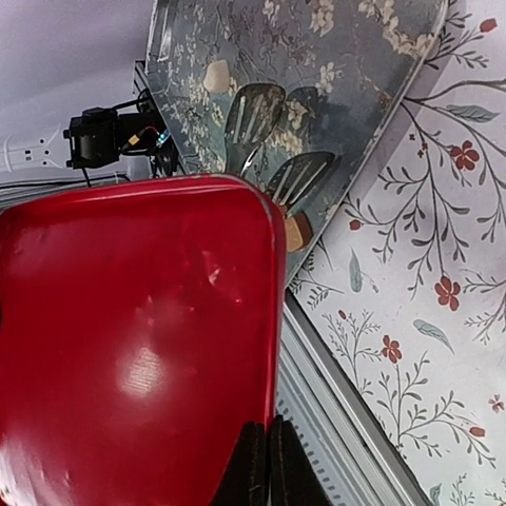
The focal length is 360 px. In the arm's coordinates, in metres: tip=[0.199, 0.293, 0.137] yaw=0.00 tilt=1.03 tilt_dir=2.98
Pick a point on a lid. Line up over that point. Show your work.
Lid: pixel (129, 364)
Going straight down, the gripper lands at: (486, 308)
Offset right in the image ≈ -0.067 m
Offset up in the image ≈ -0.006 m
Image right, in the arm's axes = (cos(yaw), sin(yaw)) = (cos(0.00), sin(0.00)) = (1.000, 0.000)
Image up, in the arm's axes = (-sin(yaw), cos(yaw)) = (0.000, 1.000)
Move = offset right × image right + offset up × image up = -0.067 × (1.000, 0.000) + (-0.006) × (0.000, 1.000) = (-0.067, -0.006) m
New position = tip + move = (0.199, 0.293) + (-0.067, -0.006) = (0.132, 0.287) m
Distance to move = √((-0.067)² + (-0.006)²) = 0.067 m
Lined up before the move (within 0.02 m)? 0.067 ≥ 0.02, so no
